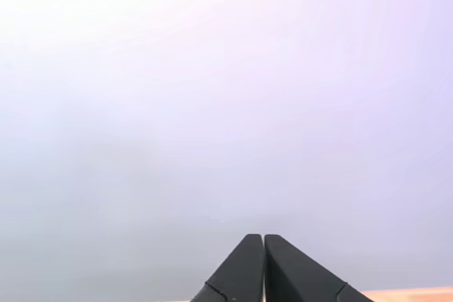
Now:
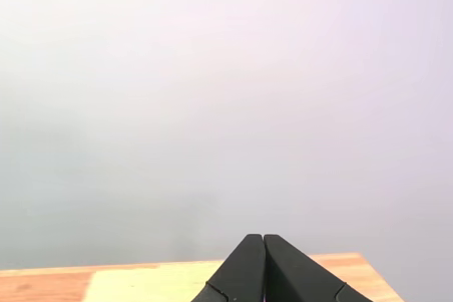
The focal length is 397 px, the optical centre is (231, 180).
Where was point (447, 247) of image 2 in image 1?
out of view
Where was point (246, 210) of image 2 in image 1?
[324, 230]
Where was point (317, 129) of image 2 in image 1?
[397, 144]
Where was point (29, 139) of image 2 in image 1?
[113, 170]
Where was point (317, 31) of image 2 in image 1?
[392, 42]
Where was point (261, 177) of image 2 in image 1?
[338, 196]
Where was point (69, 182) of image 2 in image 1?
[150, 208]
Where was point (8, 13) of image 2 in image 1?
[92, 56]
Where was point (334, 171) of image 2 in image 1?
[418, 186]
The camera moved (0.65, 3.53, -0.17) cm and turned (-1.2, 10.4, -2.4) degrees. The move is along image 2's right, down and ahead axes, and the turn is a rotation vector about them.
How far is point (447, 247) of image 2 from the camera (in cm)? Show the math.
In image 1: out of view, so can't triangulate
Estimated depth ~ 117.8 cm
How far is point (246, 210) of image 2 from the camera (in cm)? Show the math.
In image 1: (324, 230)
Lens distortion: small
With the camera's turn undone = (324, 230) rotated by (1.2, -10.4, 2.4) degrees = (248, 223)
Parallax in y = 223 - 210 = 13 px
Pixels from centre = 223 - 180 = 43 px
Depth = (focal length * move down - pixels from centre * move ahead) / parallax = (397 * 3.53 - 43 * (-0.17)) / 13 = (1401.41 - (-7.31)) / 13 = 1408.72 / 13 = 108.4 cm
